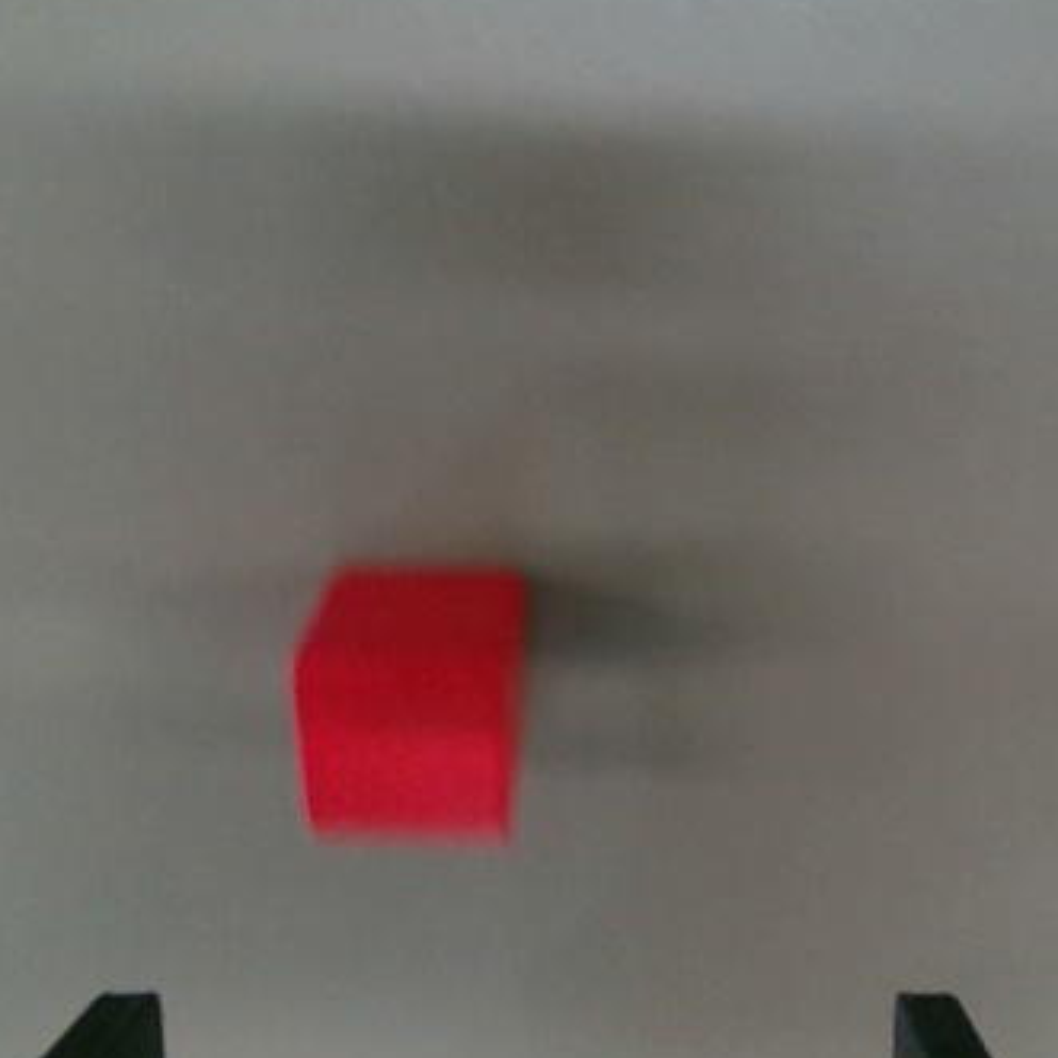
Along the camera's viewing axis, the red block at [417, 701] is 27.6cm out.
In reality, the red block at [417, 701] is 5.1cm wide.
